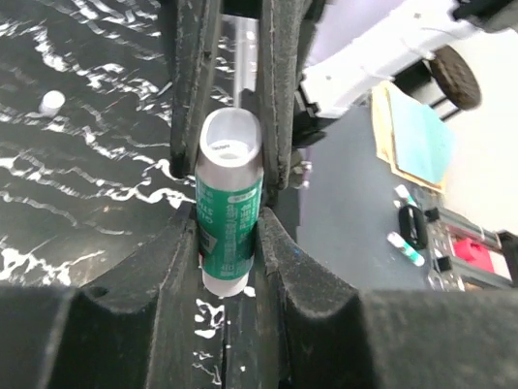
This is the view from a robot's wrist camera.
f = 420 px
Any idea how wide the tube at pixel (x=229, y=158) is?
1.8 centimeters
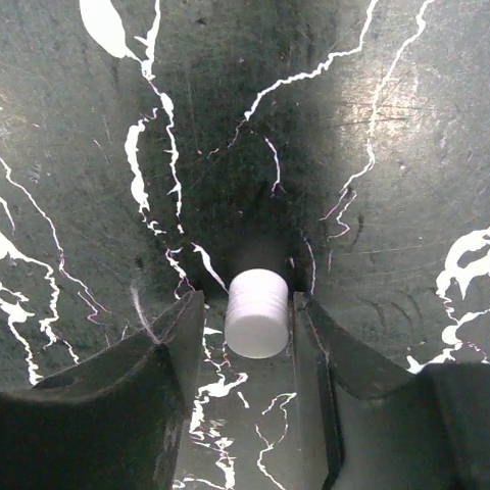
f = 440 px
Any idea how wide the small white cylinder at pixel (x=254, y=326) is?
1.9 centimeters
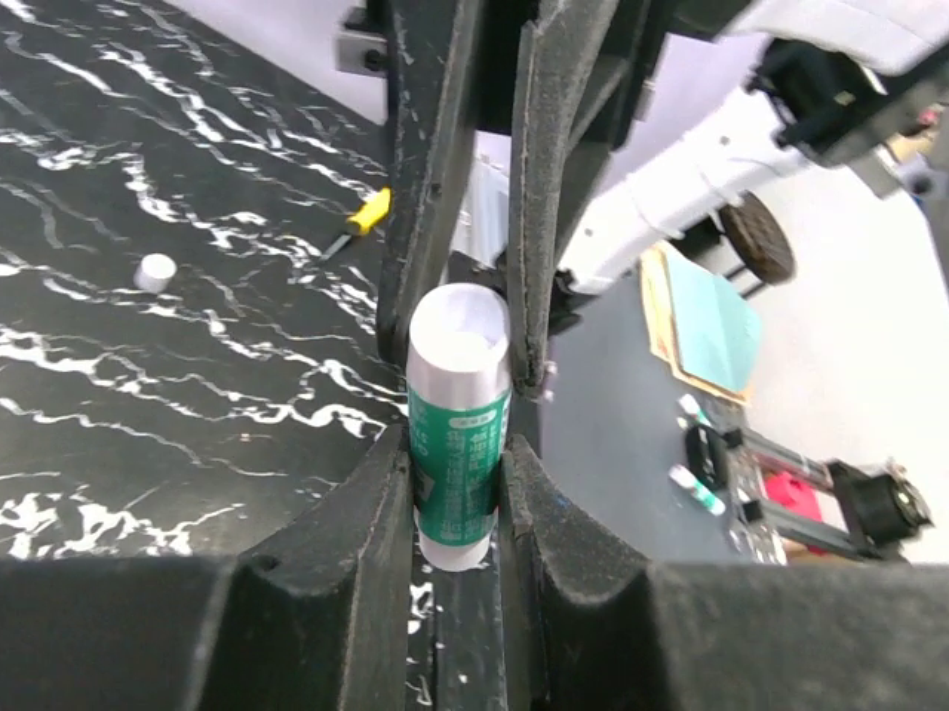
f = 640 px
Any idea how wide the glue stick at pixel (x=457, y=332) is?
1.8 centimeters
